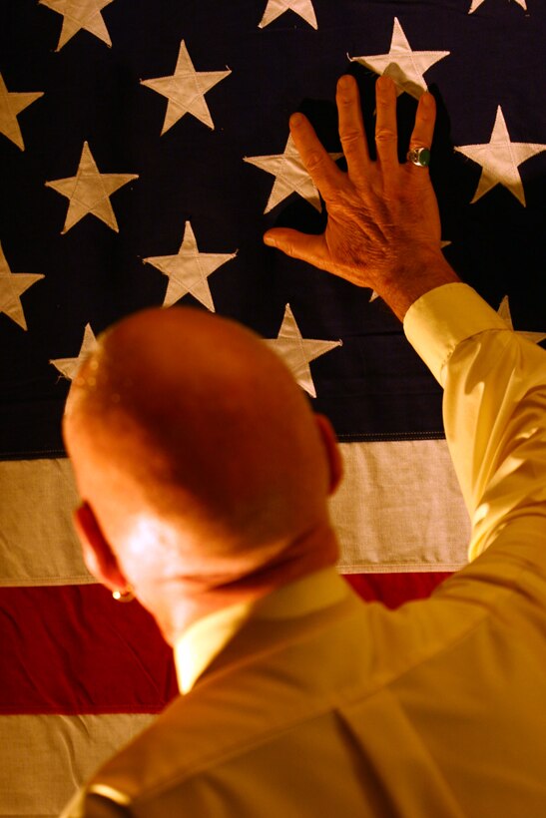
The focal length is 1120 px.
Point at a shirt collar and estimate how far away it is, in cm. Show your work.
Position in the image: (238, 614)
Edge pixels: (176, 658), (339, 577)
Span in the image = sqrt((339 - 176)^2 + (658 - 577)^2) = 182 px
Actual span: about 12.5 cm
Distance from the camera = focal length * actual span / span in the image = 1120 * 12.5 / 182 = 76.9 cm
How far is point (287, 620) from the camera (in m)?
0.762
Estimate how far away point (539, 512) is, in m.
0.885
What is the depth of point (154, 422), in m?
0.722
